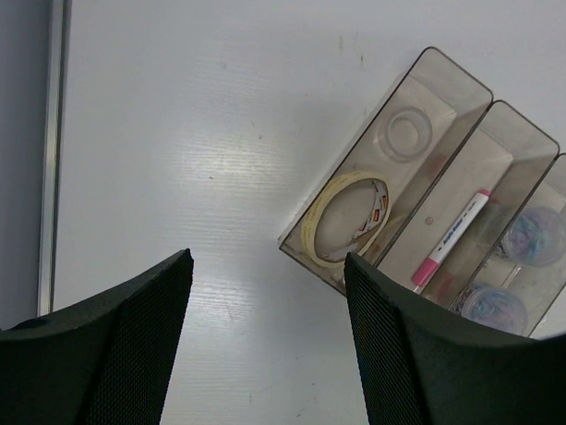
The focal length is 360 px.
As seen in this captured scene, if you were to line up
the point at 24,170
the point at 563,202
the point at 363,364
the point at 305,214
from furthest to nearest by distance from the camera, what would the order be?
the point at 563,202 → the point at 24,170 → the point at 305,214 → the point at 363,364

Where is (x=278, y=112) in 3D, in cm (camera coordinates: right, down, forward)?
(-0.5, -10.2, 36.9)

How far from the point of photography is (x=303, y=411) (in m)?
0.38

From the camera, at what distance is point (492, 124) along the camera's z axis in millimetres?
365

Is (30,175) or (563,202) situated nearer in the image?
(30,175)

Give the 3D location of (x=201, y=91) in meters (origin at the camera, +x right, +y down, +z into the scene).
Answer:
(-0.082, -0.122, 0.364)

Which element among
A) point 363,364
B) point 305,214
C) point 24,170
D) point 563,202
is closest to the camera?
point 363,364

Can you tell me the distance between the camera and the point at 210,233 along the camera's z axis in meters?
0.37

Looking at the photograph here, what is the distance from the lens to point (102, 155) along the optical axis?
14.20 inches

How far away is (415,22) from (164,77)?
0.27 meters

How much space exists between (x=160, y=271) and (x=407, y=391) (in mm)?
80

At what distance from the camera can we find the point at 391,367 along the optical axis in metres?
0.09

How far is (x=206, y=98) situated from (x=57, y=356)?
33.6 centimetres

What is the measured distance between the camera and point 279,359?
14.78 inches

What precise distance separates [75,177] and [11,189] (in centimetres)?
5.9

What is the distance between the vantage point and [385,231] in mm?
379

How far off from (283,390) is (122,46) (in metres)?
0.39

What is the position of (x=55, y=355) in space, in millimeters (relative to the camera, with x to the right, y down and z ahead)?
(-39, 25, 61)

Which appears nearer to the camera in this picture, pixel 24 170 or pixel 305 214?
pixel 305 214

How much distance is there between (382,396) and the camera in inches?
3.68

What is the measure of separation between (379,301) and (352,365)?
1.044 feet

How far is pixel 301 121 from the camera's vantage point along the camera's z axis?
0.37 metres
